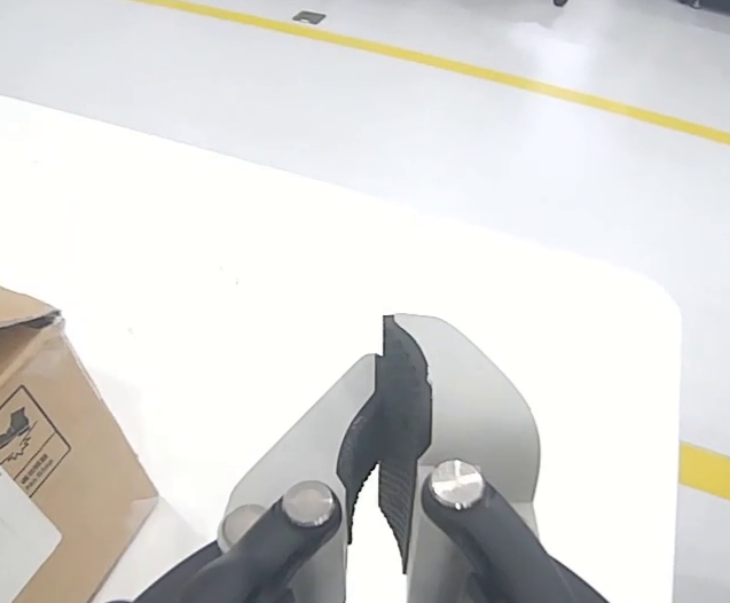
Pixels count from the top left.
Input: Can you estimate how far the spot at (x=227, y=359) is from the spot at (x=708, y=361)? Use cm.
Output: Approx. 118.8cm
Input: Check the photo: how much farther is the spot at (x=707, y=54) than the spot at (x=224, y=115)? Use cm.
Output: Approx. 54.9cm
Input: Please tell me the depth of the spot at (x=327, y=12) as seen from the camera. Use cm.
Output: Approx. 245.7cm
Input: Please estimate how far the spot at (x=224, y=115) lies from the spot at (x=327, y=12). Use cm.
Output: Approx. 92.9cm
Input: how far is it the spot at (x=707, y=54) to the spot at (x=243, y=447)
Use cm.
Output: Approx. 283.4cm
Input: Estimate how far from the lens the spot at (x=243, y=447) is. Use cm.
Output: Approx. 35.8cm
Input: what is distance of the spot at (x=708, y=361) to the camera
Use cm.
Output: Approx. 119.8cm
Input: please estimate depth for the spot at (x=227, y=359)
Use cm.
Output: Approx. 40.7cm
